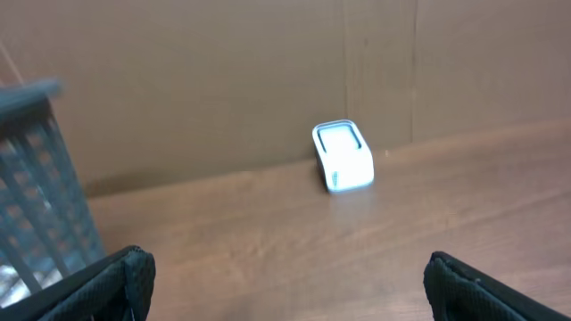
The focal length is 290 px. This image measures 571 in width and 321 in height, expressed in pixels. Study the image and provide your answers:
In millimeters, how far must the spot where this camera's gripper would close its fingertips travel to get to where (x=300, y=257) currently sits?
331

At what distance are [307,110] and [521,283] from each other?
0.45 m

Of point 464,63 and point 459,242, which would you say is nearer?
point 459,242

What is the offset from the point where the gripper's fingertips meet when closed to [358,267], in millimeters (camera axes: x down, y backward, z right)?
(106, -285, 95)

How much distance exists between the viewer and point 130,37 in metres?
0.56

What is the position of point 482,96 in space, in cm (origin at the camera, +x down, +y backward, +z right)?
(-14.3, -63.7, 43.4)

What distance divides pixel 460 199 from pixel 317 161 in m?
0.28

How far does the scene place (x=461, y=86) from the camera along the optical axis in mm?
624

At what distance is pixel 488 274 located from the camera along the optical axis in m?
0.34

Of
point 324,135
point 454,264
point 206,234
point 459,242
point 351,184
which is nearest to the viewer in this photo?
point 454,264

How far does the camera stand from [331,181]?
52.3 centimetres

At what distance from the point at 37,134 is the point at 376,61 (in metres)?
0.56

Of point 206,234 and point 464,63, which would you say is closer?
point 206,234

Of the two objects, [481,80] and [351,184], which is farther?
[481,80]

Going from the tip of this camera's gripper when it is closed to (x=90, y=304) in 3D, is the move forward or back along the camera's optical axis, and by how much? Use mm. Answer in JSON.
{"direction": "back", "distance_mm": 26}

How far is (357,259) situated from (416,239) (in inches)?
3.55

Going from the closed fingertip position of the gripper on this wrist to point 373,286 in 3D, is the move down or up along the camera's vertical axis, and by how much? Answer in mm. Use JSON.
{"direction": "down", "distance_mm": 119}

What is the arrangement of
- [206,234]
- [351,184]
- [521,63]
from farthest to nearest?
[521,63], [351,184], [206,234]

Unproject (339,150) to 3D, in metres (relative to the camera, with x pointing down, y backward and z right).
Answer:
(-0.020, -0.535, 0.097)

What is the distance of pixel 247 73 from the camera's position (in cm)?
59.4

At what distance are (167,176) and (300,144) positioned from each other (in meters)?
0.33

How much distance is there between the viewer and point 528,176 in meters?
0.49

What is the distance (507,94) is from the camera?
0.64 m

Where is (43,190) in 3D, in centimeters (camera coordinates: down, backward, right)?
(3.0, -29.8, -25.3)

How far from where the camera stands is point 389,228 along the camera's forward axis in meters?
0.43

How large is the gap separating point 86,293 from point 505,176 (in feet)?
2.00

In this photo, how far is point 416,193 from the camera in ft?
1.64
